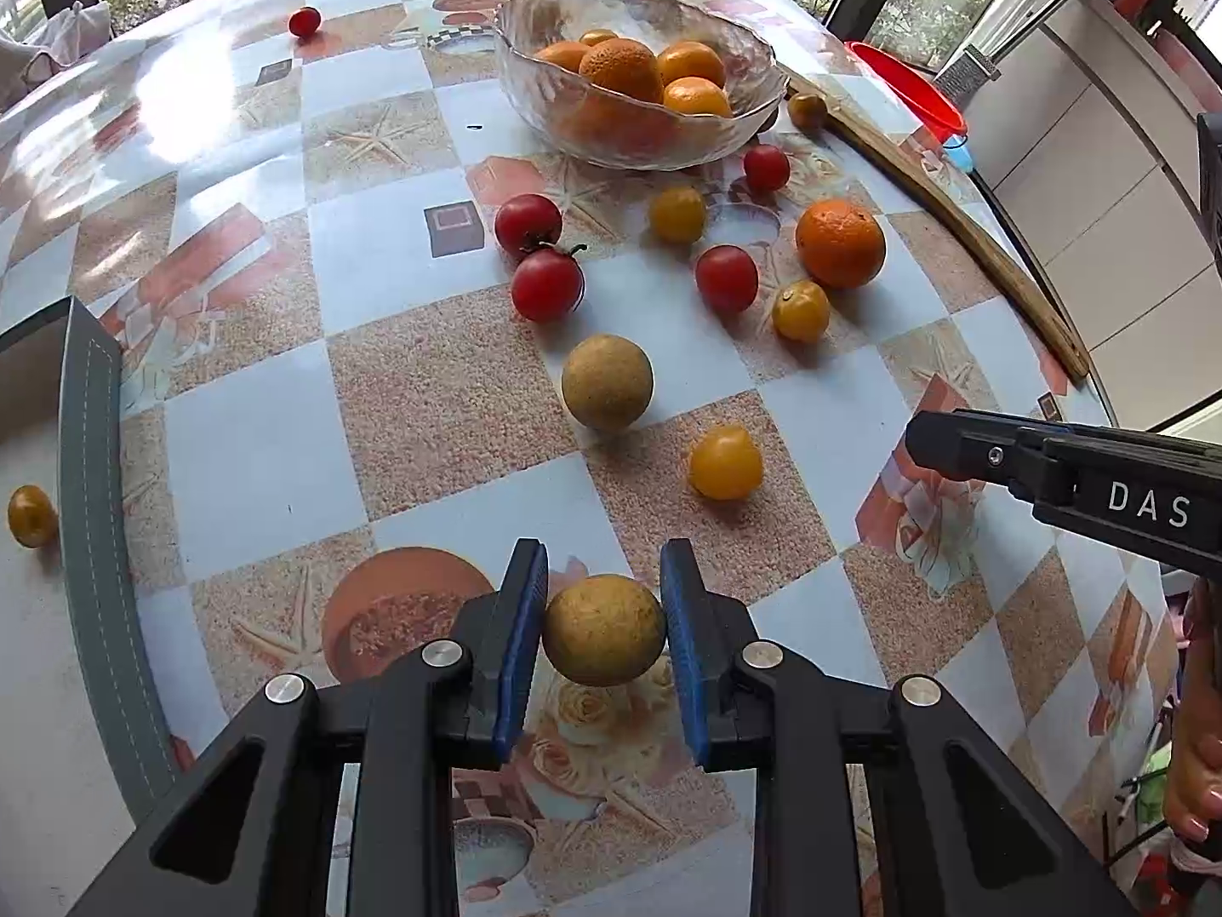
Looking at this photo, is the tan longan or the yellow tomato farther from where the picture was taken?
the yellow tomato
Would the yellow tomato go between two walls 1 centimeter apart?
no
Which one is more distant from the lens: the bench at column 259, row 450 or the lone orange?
the lone orange
